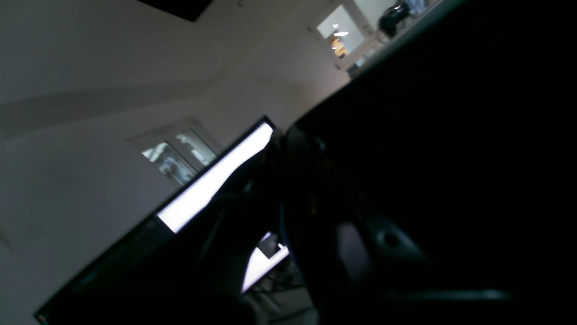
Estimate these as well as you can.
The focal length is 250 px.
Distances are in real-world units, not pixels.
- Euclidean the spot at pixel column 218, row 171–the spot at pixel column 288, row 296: 56.3 cm
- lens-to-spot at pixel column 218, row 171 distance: 59.2 cm
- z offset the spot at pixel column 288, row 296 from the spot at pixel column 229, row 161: 28.9 cm
